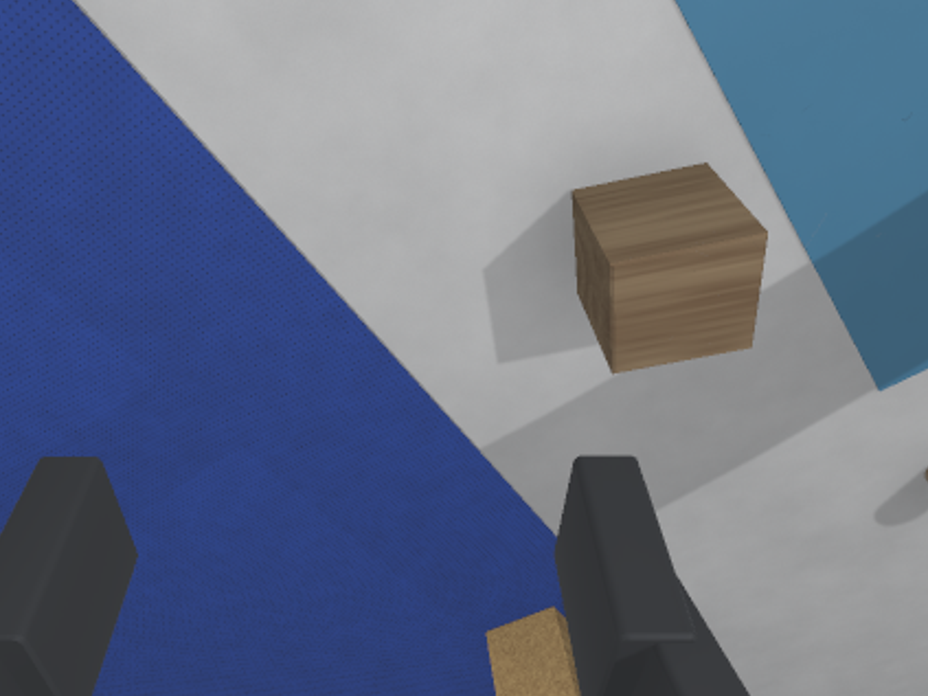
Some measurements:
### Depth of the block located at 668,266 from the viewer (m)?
0.269 m.

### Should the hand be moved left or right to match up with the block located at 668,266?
Right.

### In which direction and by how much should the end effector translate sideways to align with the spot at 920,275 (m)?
Right by 0.267 m.

